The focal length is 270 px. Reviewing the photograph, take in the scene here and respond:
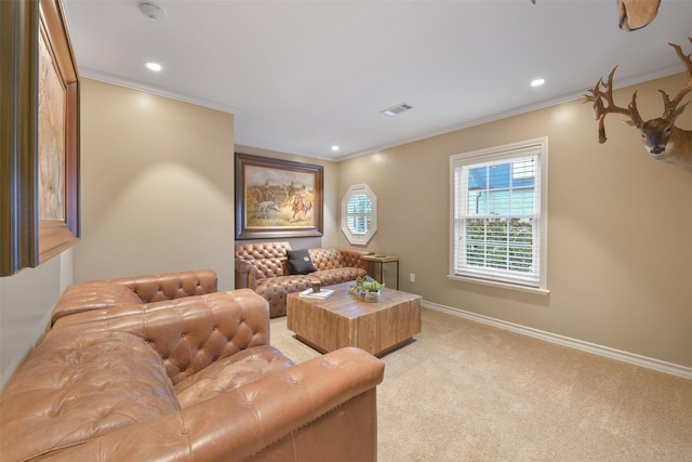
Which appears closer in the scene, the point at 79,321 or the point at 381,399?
the point at 79,321

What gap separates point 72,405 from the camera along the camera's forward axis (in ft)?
2.40

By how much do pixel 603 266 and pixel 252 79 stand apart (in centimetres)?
393

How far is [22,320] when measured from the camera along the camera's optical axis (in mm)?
1029

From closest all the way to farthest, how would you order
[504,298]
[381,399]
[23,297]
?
[23,297], [381,399], [504,298]

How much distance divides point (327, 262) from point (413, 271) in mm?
1607

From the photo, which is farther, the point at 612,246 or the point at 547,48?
the point at 612,246

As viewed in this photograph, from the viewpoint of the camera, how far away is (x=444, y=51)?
220 cm

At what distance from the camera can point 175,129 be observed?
9.86ft

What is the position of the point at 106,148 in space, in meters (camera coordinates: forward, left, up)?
(2.64, 2.31, 0.79)

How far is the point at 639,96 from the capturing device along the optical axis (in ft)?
8.43

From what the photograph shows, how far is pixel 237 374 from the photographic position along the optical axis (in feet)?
4.81

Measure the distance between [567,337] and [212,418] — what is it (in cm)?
358

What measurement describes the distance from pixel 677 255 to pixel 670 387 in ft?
3.60

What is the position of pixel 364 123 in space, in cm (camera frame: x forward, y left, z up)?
(384, -27, 150)

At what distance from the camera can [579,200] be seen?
2.87 meters

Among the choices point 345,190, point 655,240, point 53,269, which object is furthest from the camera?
point 345,190

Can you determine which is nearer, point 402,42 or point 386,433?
point 386,433

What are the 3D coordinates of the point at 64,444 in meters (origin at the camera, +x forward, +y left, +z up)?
(0.61, 0.63, -0.48)

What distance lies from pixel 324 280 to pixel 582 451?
3.22m

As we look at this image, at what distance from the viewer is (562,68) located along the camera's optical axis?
243 centimetres

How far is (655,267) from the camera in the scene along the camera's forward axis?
8.15ft

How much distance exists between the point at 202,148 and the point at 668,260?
15.6ft
